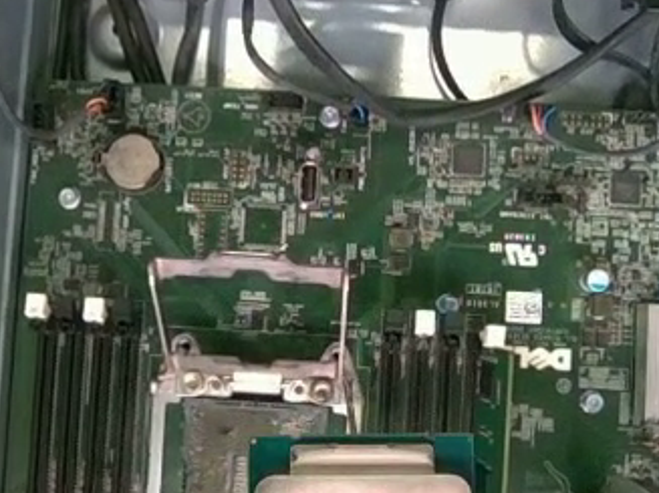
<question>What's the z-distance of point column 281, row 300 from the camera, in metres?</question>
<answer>About 0.291 metres</answer>
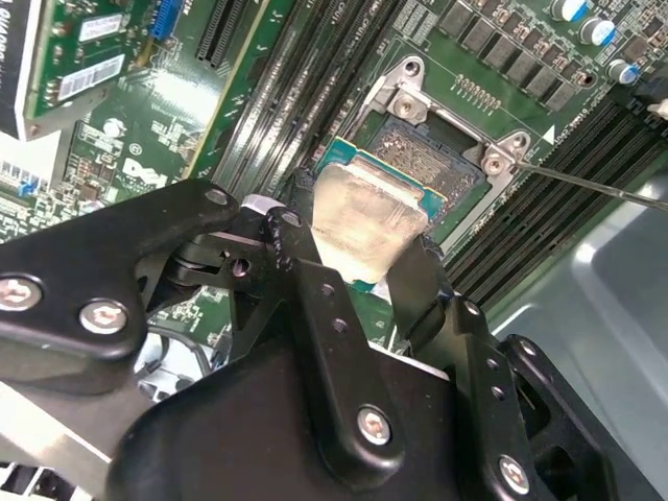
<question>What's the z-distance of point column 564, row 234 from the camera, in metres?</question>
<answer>About 0.195 metres</answer>
